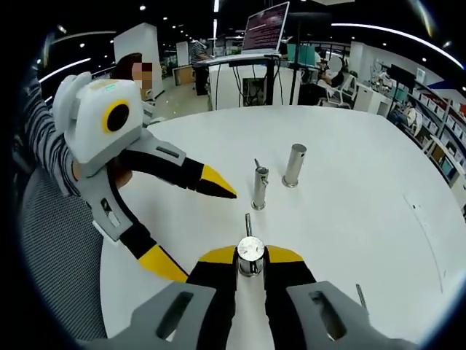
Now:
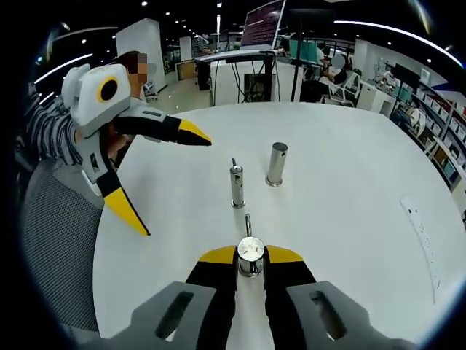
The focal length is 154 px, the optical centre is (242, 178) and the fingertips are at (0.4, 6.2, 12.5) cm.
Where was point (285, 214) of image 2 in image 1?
[303, 213]
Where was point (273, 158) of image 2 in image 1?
[292, 159]
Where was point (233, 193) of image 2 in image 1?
[255, 194]
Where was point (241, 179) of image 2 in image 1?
[266, 179]
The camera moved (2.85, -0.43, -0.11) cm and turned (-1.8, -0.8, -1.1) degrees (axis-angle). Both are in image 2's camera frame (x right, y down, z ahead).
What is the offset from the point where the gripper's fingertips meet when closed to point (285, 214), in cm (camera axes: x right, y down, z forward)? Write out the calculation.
Match in image 1: (303, 213)
Lens distortion: too large to triangulate
Depth ≈ 19.2 cm
Right of the camera ≈ 5.6 cm
Down from the camera ≈ 4.6 cm
Offset = (right, down, depth) - fingertips = (5.6, 4.6, 19.2) - (0.4, 6.2, 12.5) = (5.2, -1.6, 6.7) cm
Is that point where the fingertips would close? no
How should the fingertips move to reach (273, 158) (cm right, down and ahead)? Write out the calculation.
Match in image 1: (292, 159)
Lens distortion: small
With the camera's turn undone = (292, 159) rotated by (1.8, 0.8, 1.1) degrees = (295, 155)
Shift in x = 295 - 273 = 22 px
Pixels from centre = 295 - 242 = 53 px
Depth = (focal length * move right - pixels from centre * move ahead) / shift = (154 * 2.85 - 53 * (-0.11)) / 22 = (438.9 - (-5.83)) / 22 = 444.73 / 22 = 20.2 cm
Right of the camera ≈ 4.2 cm
Down from the camera ≈ -2.7 cm
Offset = (right, down, depth) - fingertips = (4.2, -2.7, 20.2) - (0.4, 6.2, 12.5) = (3.8, -8.9, 7.7) cm
Is that point where the fingertips would close? no
